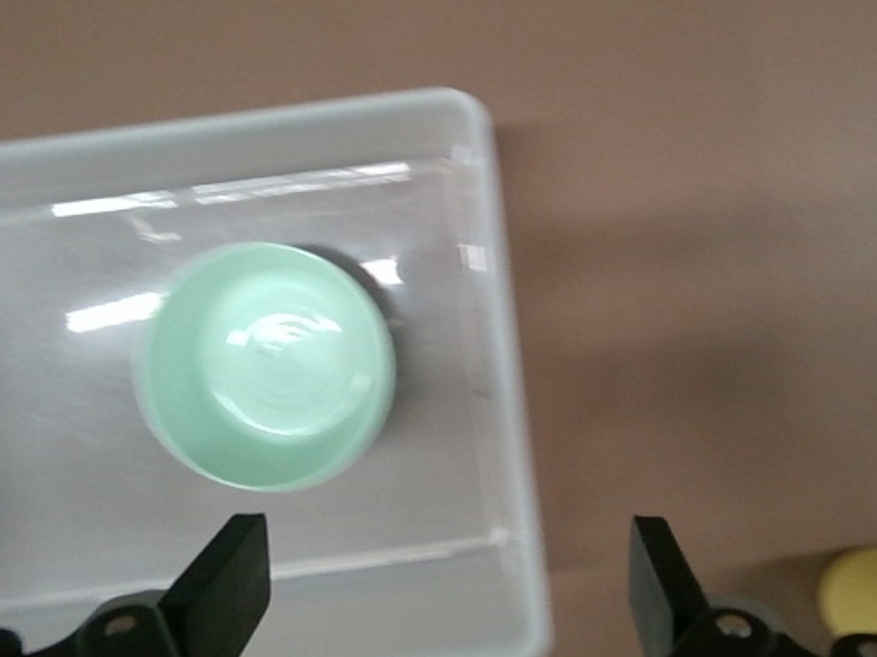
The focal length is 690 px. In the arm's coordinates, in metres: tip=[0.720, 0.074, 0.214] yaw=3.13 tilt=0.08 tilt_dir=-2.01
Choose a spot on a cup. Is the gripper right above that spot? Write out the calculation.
Cup: pixel (267, 359)
Where the gripper would land: (461, 413)
Error right in the picture ≈ -0.104 m
Error up in the picture ≈ 0.032 m
Picture right, in the arm's axes = (cos(yaw), sin(yaw)) = (cos(3.13), sin(3.13)) = (-1.000, 0.012)
Picture up, in the arm's axes = (-sin(yaw), cos(yaw)) = (-0.012, -1.000)
Move = error right × picture right + error up × picture up = -0.104 × (-1.000, 0.012) + 0.032 × (-0.012, -1.000) = (0.104, -0.033) m
Goal = tip + move = (0.720, 0.074) + (0.104, -0.033) = (0.824, 0.041) m
Distance to move = √(0.104² + (-0.033)²) = 0.109 m
Lined up (within 0.02 m)? 0.109 ≥ 0.02, so no
